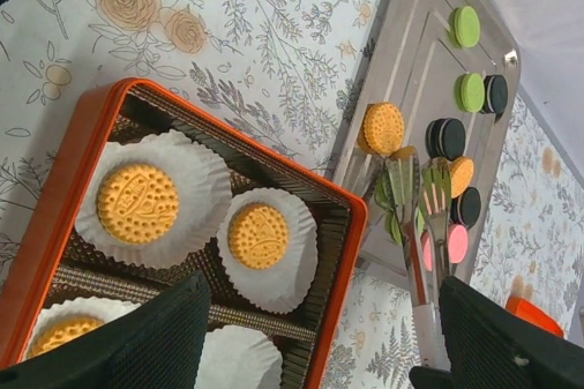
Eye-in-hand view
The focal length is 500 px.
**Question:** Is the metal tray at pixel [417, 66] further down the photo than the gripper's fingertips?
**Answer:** no

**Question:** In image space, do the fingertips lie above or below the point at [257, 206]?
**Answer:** below

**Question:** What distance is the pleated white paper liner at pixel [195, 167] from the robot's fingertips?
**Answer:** 0.198 m

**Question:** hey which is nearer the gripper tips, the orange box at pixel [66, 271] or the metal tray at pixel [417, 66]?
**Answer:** the orange box

